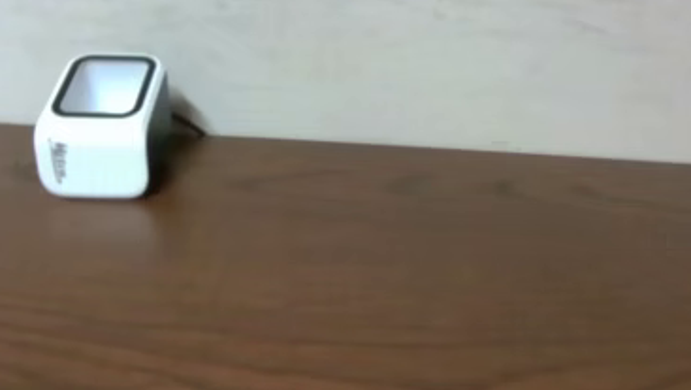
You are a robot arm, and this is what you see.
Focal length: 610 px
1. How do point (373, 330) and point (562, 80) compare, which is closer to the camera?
point (373, 330)
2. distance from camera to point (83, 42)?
59.0 centimeters
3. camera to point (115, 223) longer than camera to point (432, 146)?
no
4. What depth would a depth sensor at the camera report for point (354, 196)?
51.0 centimeters
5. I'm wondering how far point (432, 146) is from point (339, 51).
12.6 centimeters
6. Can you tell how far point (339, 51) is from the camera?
56.8 centimeters
